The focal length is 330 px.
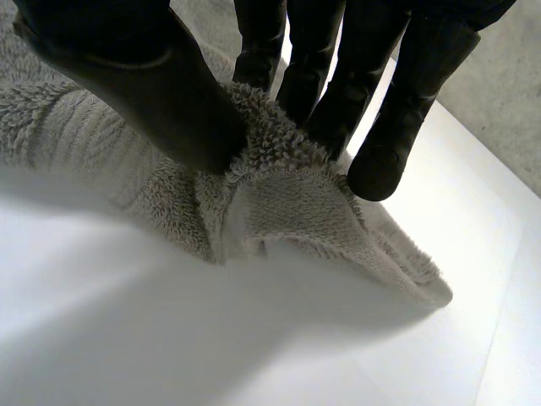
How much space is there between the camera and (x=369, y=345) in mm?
173

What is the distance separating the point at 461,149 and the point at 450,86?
166mm

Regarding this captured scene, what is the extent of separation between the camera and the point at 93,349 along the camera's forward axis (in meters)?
0.115

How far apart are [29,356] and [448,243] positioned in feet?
0.951

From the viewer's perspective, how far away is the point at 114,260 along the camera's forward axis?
0.445 ft

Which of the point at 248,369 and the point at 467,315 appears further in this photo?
the point at 467,315

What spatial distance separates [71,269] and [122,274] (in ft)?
0.061

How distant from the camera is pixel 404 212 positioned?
0.277m

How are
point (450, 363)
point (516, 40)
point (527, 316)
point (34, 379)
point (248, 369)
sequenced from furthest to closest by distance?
point (516, 40), point (527, 316), point (450, 363), point (248, 369), point (34, 379)

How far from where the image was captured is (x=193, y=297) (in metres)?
0.143

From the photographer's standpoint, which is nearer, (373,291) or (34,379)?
(34,379)

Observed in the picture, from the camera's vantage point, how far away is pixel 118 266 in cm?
13.5

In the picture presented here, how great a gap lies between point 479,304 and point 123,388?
0.246 m

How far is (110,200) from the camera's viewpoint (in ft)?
0.470

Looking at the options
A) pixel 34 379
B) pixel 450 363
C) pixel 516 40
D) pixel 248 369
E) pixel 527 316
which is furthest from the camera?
pixel 516 40

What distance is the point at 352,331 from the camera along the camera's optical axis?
0.567 ft

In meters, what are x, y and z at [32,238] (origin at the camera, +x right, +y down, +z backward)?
(-0.090, 0.015, -0.126)

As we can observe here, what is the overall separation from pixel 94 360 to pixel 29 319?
1.02 inches

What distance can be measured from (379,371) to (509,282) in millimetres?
201

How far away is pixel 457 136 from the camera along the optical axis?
51.1cm

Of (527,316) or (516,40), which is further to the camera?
(516,40)

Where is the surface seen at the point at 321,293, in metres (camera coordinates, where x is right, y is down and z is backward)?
(0.029, 0.050, -0.177)

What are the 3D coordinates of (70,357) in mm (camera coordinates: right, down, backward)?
(-66, 53, -111)
